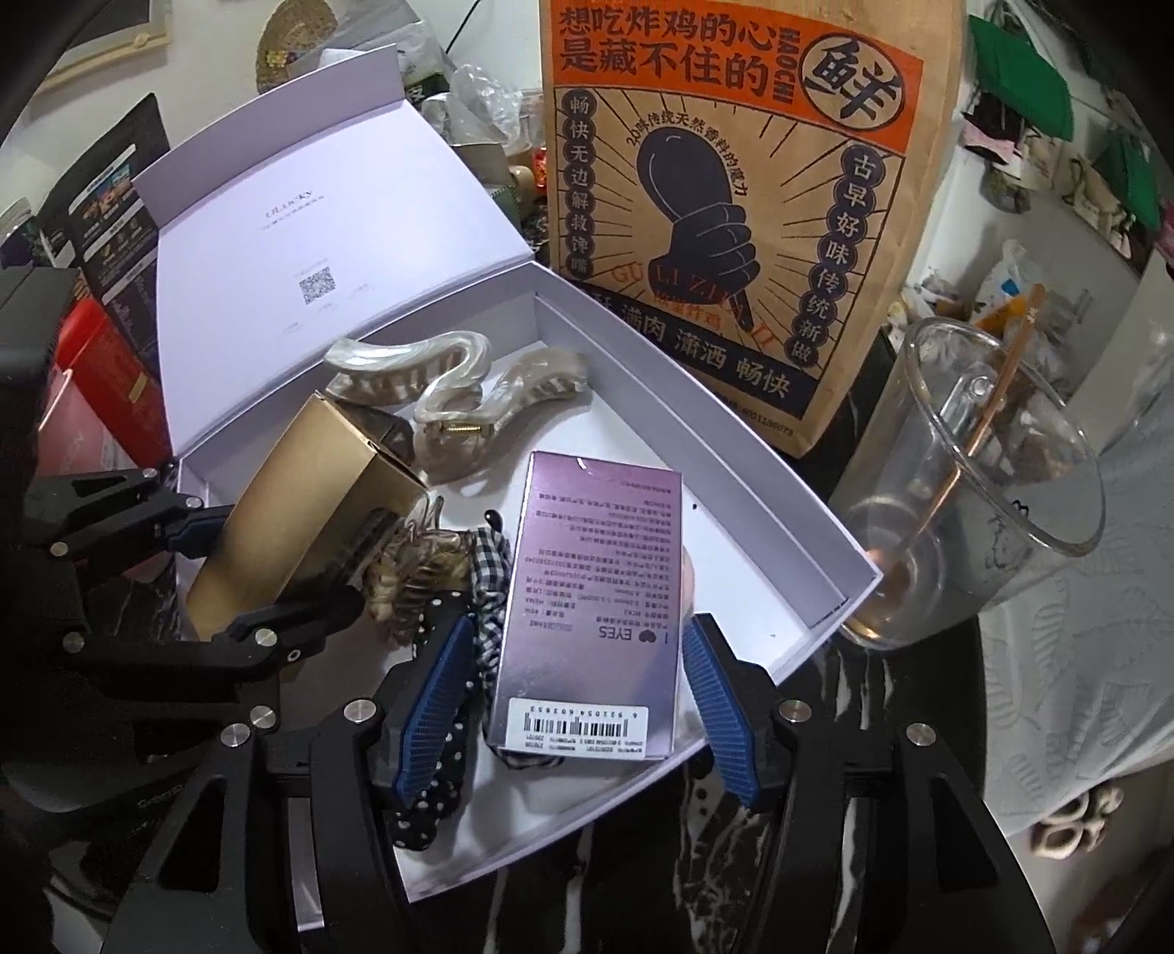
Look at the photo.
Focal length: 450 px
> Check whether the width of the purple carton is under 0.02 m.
nope
